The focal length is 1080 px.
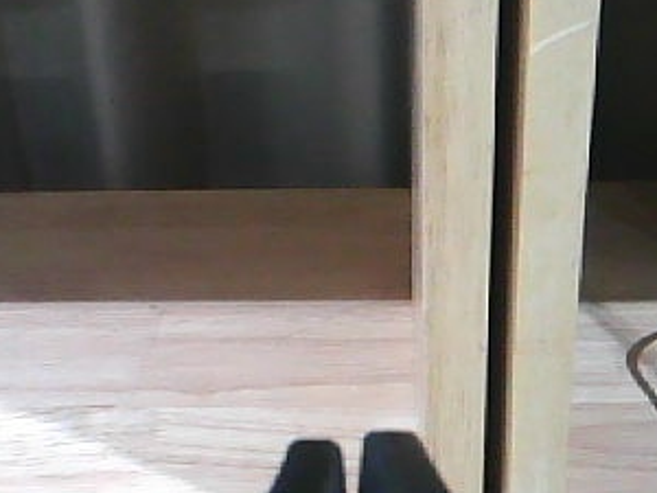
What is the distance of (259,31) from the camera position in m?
0.643

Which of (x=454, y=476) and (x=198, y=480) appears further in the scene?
(x=198, y=480)

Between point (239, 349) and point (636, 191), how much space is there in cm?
24.9

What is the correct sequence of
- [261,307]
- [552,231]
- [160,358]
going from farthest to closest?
[261,307] → [160,358] → [552,231]

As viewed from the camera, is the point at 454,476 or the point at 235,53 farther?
the point at 235,53

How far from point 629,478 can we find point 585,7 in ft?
0.605

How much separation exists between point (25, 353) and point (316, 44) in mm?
279

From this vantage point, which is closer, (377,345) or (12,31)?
(377,345)

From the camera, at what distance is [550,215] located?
0.273m

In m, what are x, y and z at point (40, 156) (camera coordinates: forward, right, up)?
(0.681, -0.179, 0.056)

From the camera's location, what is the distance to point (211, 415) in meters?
0.408

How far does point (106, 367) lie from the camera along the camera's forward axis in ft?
1.448

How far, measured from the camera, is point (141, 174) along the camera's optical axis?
26.77 inches

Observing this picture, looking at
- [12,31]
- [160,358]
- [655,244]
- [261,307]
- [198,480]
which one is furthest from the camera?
[12,31]

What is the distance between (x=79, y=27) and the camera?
0.646 m

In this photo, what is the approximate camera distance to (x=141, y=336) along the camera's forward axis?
18.20 inches

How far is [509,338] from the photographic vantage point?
0.293 m

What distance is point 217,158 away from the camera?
678mm

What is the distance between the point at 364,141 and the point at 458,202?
402 millimetres

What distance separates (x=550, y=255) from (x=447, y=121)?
47 mm

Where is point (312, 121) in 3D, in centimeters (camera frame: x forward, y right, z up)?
(66.5, -0.9, 7.7)

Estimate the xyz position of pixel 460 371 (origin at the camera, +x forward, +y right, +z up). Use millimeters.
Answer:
(290, 36, -34)

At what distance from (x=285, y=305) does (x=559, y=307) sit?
8.34 inches
